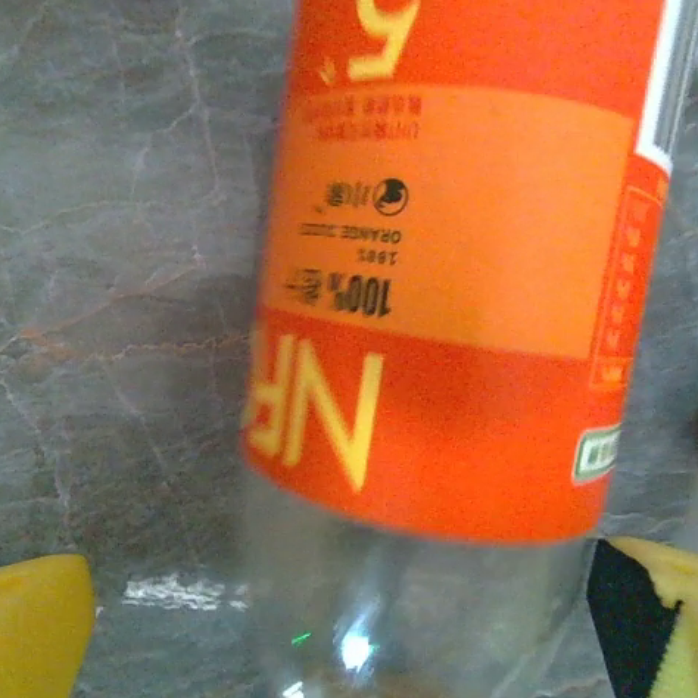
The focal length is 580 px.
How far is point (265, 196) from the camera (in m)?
0.119
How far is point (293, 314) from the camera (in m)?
0.080
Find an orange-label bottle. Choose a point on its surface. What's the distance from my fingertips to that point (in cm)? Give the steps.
Where the fingertips would meet: at (338, 569), depth ~ 9.4 cm
Orange-label bottle: at (471, 180), depth ~ 6.7 cm
Ahead = object depth - fingertip depth = 6.7 - 9.4 = -2.7 cm
Right of the fingertips ~ 1.5 cm
Down from the fingertips ~ -5.5 cm
Total distance = sqrt(ahead**2 + right**2 + down**2) = sqrt((-2.7)**2 + 1.5**2 + (-5.5)**2) = 6.3 cm
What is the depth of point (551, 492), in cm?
7.0
